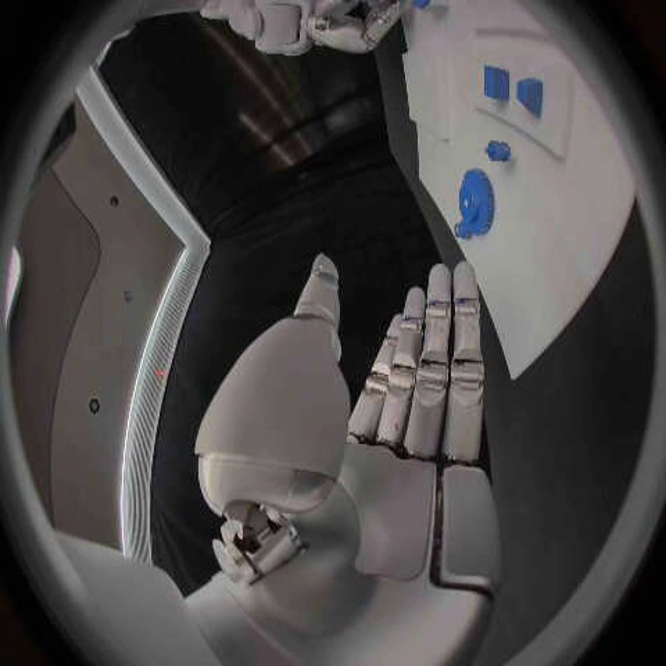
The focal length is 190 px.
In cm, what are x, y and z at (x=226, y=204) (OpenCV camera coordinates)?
(-86.6, -81.1, 121.2)

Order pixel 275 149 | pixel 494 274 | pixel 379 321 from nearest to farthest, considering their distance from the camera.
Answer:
pixel 494 274 → pixel 379 321 → pixel 275 149

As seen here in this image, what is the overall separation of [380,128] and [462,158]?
113.2cm

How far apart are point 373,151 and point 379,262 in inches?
29.62

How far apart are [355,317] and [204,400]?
84.9 centimetres

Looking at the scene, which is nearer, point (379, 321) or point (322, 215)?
point (379, 321)

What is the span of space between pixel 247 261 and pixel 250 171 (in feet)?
1.744

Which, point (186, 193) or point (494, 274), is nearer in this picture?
point (494, 274)

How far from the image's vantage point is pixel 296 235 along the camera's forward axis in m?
1.043

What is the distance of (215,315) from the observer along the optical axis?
103.1 centimetres

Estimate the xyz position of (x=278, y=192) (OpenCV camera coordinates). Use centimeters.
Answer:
(-43.1, -83.2, 120.8)

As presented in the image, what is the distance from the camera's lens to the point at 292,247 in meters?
1.012

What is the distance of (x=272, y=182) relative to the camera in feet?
3.770

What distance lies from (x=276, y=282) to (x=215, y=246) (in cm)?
92.5

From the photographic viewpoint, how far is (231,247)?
1.257 meters

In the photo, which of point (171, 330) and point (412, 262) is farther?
point (171, 330)

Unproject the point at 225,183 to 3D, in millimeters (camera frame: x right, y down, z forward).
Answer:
(-811, -872, 1073)

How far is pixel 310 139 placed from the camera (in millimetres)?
940

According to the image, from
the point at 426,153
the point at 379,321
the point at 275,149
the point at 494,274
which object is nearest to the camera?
the point at 494,274

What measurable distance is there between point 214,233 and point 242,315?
3.215 feet

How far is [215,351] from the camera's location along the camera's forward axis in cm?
92.2

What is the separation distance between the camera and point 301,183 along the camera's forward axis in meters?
1.152

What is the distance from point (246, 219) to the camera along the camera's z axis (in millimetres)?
1328
